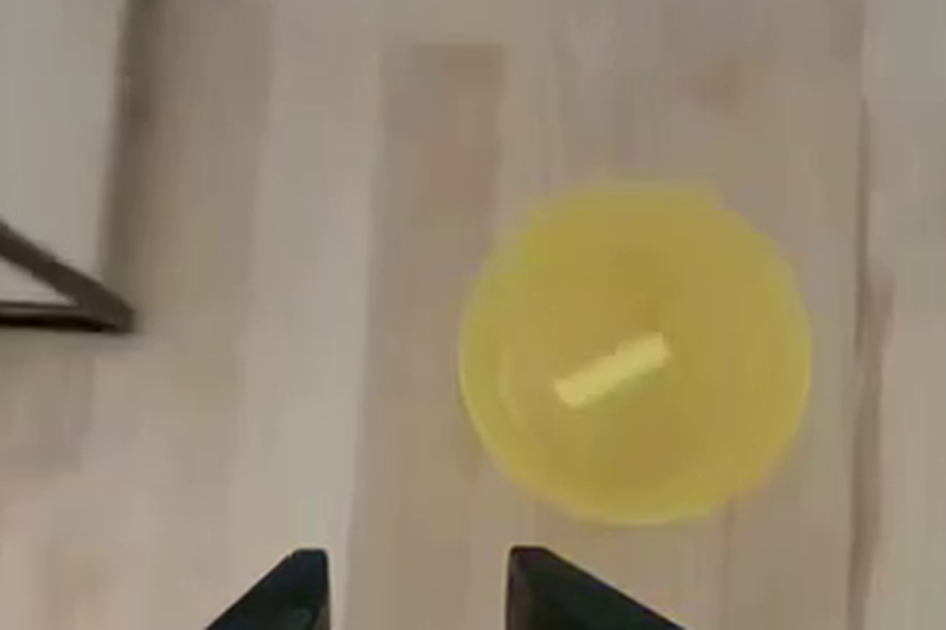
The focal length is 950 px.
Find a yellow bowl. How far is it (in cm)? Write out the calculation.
Position in the image: (635, 351)
Endpoints: (459, 354), (810, 354)
Size in pixels = 810 - 459 = 351 px
Actual size ~ 12.2 cm
Distance from the camera = focal length * actual size / size in pixels = 950 * 12.2 / 351 = 33.0 cm
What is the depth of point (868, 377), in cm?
35.5
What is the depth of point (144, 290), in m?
0.382
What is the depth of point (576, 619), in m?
0.081
